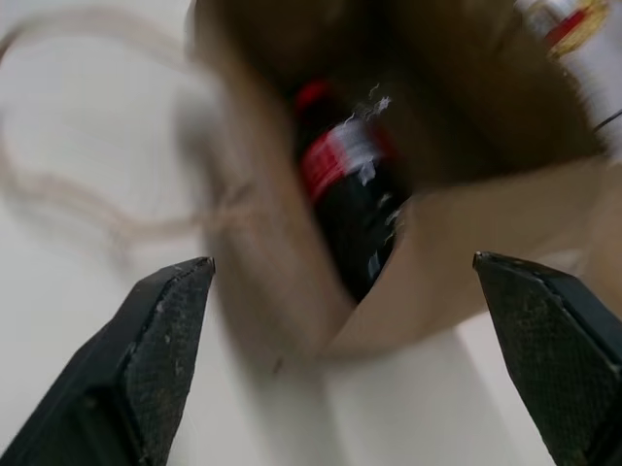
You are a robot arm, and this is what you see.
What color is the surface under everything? White or off-white.
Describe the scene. A dark bottle with a red cap and a red and white label lies inside an open brown paper bag with a twisted handle. The bag rests on a white surface, and part of a white item with red and gold markings shows at the top right. Two dark gripper fingers reach in from the lower left and right.
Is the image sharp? No, it's quite blurry.
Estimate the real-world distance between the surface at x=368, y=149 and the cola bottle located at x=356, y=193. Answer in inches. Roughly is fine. 1 inch.
